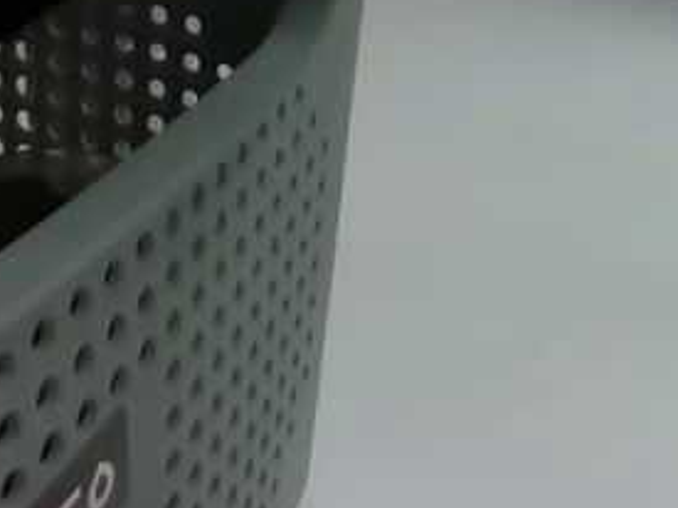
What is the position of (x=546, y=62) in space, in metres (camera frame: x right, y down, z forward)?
(0.096, -0.089, 0.696)

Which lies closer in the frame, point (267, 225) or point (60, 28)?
point (267, 225)

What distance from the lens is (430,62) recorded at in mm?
685

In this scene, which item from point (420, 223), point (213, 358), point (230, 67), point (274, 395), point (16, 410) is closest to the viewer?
point (16, 410)

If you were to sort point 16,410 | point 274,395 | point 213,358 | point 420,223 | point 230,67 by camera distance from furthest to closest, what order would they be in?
point 420,223 > point 230,67 > point 274,395 > point 213,358 > point 16,410

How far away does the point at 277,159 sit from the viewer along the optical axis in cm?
29.7

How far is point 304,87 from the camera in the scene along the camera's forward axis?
304 millimetres

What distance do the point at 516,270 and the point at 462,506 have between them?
0.444 ft

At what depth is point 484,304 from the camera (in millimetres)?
508

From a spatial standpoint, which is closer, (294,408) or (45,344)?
(45,344)

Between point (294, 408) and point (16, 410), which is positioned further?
point (294, 408)

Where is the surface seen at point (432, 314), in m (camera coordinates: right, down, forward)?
(0.031, 0.020, 0.499)

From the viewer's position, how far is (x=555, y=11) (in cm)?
75.6

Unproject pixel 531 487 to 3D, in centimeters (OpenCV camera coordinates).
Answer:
(5.5, 6.7, 42.3)

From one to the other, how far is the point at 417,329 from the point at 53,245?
288 mm

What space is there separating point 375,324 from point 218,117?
246mm

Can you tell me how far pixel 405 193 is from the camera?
57.3 cm

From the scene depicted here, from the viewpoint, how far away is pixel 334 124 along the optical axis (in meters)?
0.332

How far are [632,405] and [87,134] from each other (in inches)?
7.23

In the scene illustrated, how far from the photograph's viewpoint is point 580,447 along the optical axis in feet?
1.446

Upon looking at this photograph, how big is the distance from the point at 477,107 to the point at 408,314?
174 mm

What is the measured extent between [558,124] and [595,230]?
9.1 cm

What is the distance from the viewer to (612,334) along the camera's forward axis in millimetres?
496
